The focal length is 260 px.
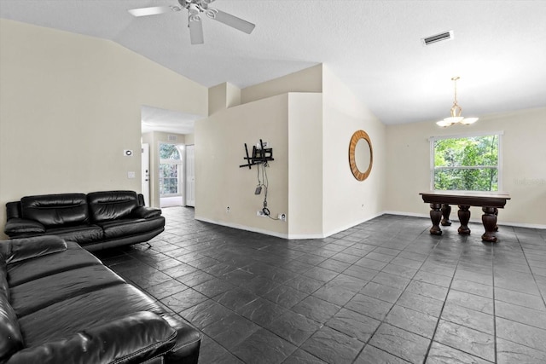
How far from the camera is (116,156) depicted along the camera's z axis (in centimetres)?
461

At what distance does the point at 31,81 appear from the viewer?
149 inches

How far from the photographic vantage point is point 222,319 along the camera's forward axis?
2.02 metres

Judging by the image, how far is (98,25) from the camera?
3922 mm

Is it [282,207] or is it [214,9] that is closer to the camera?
[214,9]

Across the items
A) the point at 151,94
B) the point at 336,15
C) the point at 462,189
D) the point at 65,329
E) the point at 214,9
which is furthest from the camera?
the point at 462,189

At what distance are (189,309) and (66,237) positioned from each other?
6.84 ft

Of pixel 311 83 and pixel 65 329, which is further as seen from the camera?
pixel 311 83

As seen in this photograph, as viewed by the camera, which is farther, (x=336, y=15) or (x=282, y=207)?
(x=282, y=207)

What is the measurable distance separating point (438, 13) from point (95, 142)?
17.1 ft

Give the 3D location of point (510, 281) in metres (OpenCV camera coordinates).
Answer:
(2.47, 1.04, 2.70)

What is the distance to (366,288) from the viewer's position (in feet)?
8.37

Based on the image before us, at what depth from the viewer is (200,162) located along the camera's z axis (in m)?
6.11

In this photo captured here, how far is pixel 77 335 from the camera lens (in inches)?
34.0

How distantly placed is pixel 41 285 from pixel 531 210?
25.0 ft

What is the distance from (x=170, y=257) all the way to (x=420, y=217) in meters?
5.88

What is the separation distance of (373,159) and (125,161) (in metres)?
5.29

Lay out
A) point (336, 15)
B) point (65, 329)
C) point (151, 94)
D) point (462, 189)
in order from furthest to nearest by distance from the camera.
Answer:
1. point (462, 189)
2. point (151, 94)
3. point (336, 15)
4. point (65, 329)

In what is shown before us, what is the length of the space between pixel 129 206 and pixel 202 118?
2.63 meters

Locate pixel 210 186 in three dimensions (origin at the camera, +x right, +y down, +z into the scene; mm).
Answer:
(-1418, 96, 5891)

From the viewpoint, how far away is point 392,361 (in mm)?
1571

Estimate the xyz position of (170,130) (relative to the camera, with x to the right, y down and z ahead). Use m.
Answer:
(-3.05, -1.55, 7.74)

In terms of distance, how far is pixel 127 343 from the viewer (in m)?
0.89
